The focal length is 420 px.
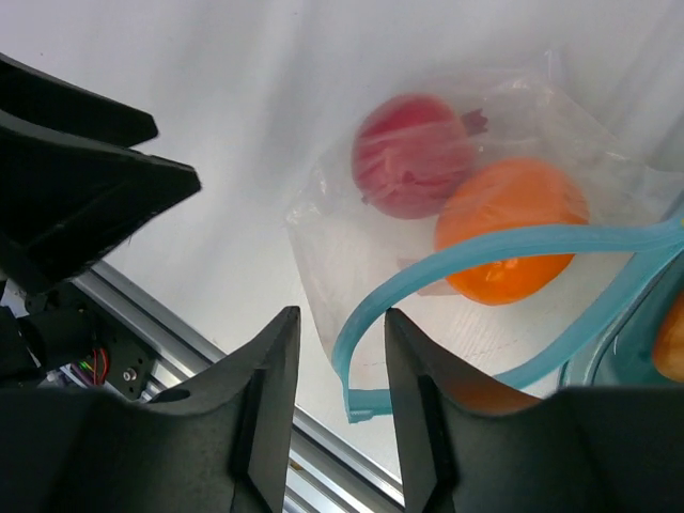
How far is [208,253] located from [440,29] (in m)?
0.270

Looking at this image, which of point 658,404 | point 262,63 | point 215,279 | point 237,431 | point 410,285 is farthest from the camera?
point 215,279

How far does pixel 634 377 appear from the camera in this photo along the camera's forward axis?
0.271 metres

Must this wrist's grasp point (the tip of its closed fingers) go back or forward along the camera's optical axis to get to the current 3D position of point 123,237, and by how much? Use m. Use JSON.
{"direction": "forward", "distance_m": 0.045}

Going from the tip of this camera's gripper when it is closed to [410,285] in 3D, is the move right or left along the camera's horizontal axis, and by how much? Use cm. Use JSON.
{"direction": "right", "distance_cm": 2.4}

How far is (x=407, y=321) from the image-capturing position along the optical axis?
0.412 ft

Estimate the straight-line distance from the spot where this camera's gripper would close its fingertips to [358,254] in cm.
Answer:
18.8

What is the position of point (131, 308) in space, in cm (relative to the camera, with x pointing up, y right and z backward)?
(-5.0, -22.7, -44.1)

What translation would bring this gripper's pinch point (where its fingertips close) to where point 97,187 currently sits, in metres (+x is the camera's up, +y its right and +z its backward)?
(0.050, -0.102, -0.024)

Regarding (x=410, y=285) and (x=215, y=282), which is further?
(x=215, y=282)

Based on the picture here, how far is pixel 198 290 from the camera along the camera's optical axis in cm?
40.6

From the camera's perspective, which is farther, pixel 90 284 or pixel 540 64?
pixel 90 284

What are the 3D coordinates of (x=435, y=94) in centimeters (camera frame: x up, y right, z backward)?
(11.7, 6.3, -29.4)

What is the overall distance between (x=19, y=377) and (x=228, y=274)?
20.6 centimetres

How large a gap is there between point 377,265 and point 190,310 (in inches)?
7.97

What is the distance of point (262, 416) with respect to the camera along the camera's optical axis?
8.1cm

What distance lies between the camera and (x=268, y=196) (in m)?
0.358

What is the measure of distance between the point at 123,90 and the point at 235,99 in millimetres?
135

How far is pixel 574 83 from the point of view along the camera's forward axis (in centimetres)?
26.1

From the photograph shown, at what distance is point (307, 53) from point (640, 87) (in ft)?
0.751

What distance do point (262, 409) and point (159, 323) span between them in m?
0.396

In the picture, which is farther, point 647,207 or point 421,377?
point 647,207

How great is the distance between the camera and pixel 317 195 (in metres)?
0.341

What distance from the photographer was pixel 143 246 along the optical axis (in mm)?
424

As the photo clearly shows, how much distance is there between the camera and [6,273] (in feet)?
0.524

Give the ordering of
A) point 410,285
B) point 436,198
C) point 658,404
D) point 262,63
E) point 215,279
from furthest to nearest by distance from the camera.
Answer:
point 215,279, point 262,63, point 436,198, point 410,285, point 658,404

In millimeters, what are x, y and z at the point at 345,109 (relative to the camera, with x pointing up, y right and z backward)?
(116, 0, -321)
